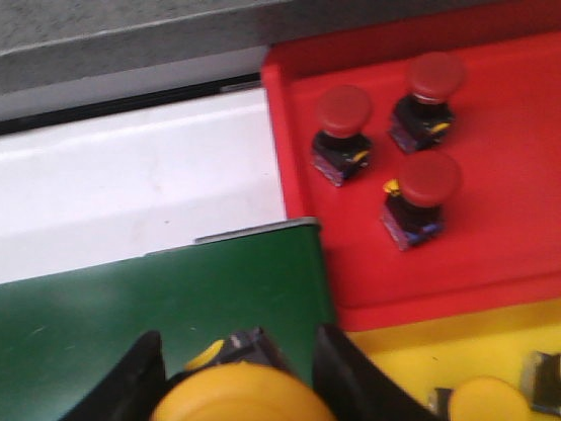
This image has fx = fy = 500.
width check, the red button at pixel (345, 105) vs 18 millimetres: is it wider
Yes

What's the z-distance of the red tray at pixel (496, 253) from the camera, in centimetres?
35.3

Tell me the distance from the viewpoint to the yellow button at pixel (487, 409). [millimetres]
249

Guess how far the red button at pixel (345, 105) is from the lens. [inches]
13.0

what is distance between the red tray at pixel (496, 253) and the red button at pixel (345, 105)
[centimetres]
15.0

